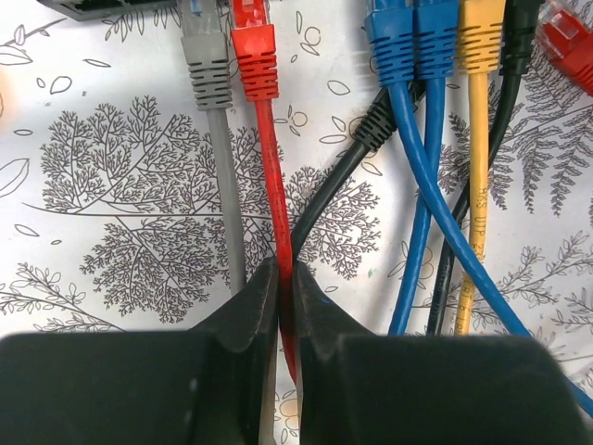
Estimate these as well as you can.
Operator: Verify: the point at (190,18) has smaller depth from the camera than the point at (435,178). Yes or no?
Robot: Yes
Operator: Verify: the red plug seen at (255,60) has smaller depth from the camera than the point at (143,399). Yes or no?
Robot: No
Operator: Verify: the point at (516,38) has smaller depth from the camera than the point at (496,159). Yes or no?
Robot: Yes
Operator: Could you estimate how far the point at (494,229) is from the camera?
Robot: 155 millimetres
Operator: How far does the point at (189,313) lie from the point of view of this shot?
Robot: 155 millimetres
Operator: Not the pixel distance, the real one: how far is the point at (189,313) from the red plug seen at (255,60)?
Robot: 103 millimetres
